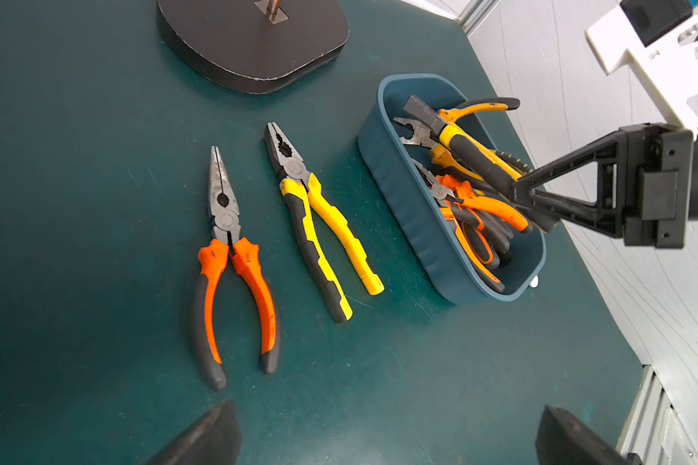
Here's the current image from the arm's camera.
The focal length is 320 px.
Question: Seen from the wrist camera, if the orange-black pliers at [229, 243] were carried over to a box held by the gripper, which way would the orange-black pliers at [229, 243] move, right or left?
Answer: Right

Question: To drag the blue plastic box at [458, 284] away from the centre of the photo, which way should it be pulled, left or right?
Answer: Right

Question: If the robot shifts sideways to the camera's left, does it go toward or away from the blue plastic box at [458, 284]?
Answer: Away from

Question: If the left side of the image is trimmed away right up to the gripper, is the orange-black pliers at [229, 243] removed?
Answer: Yes

